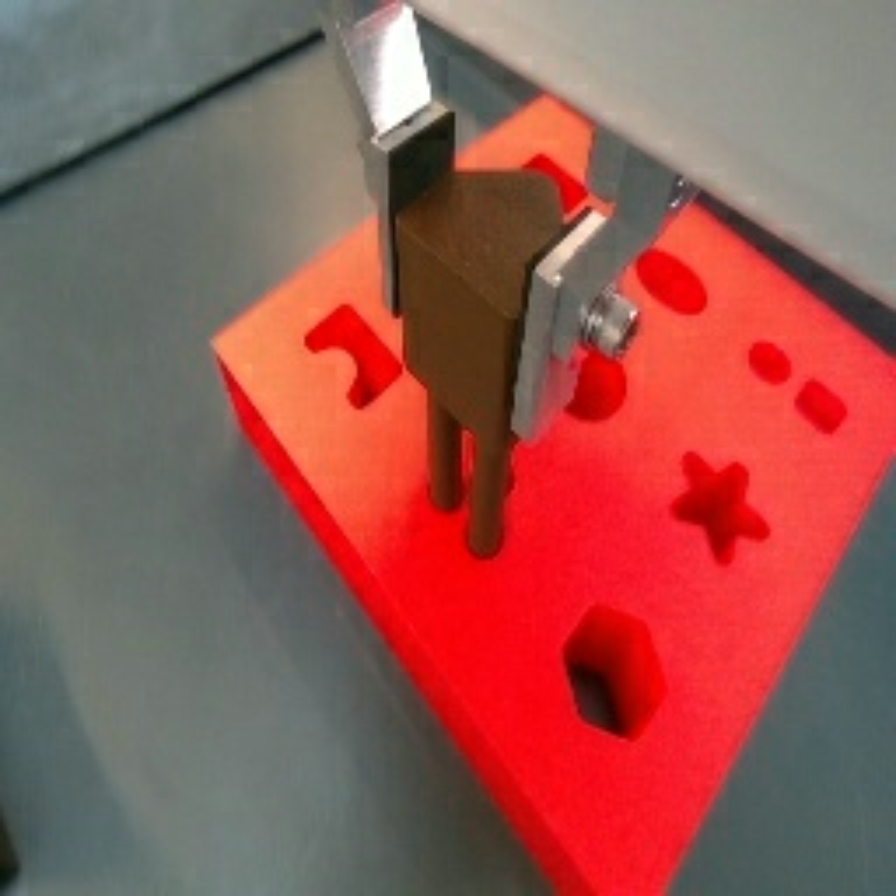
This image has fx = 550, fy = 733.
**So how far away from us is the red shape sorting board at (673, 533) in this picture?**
21.0 centimeters

